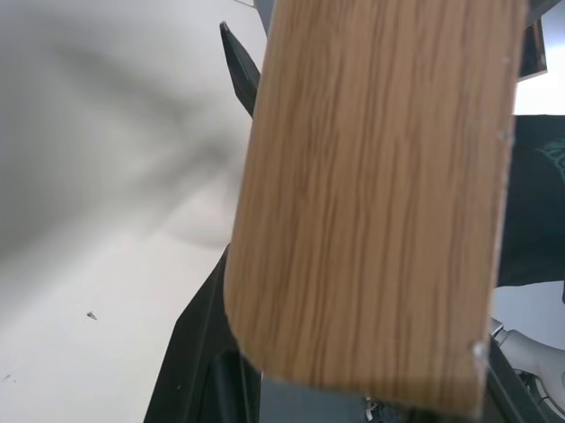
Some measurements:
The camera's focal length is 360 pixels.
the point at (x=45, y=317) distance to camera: 182 millimeters
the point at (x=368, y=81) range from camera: 54 millimeters
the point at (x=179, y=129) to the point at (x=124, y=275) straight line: 141 millimeters
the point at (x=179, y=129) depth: 314 millimeters
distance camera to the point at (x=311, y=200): 53 millimeters
